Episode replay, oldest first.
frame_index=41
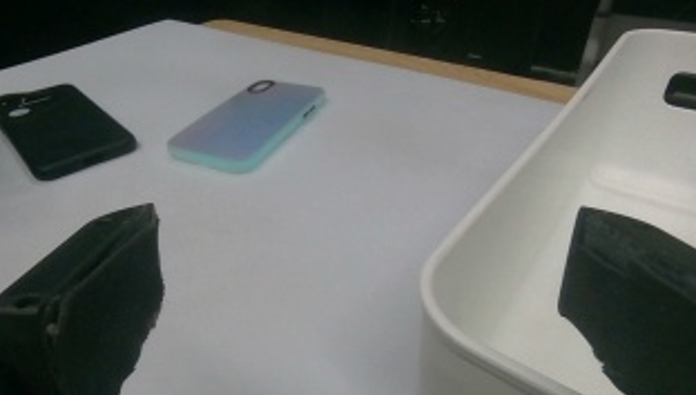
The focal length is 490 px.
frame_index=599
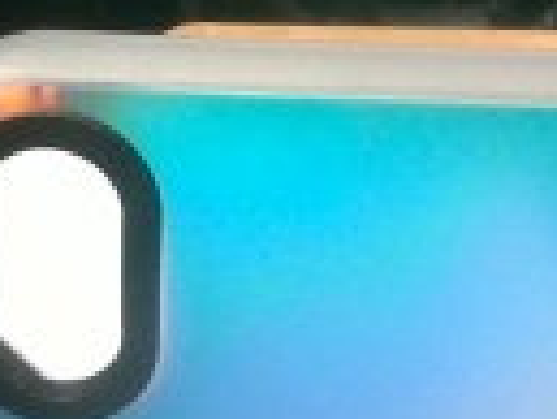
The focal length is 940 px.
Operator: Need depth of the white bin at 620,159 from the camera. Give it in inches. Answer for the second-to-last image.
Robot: The depth is 12.9 inches.
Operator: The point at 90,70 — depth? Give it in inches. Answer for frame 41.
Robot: Maybe 20.2 inches.
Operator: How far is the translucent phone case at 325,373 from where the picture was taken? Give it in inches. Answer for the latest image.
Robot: About 3.3 inches from the camera.
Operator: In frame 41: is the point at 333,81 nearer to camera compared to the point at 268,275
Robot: nope
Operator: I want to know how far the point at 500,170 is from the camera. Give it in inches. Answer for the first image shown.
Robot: Depth: 13.6 inches.
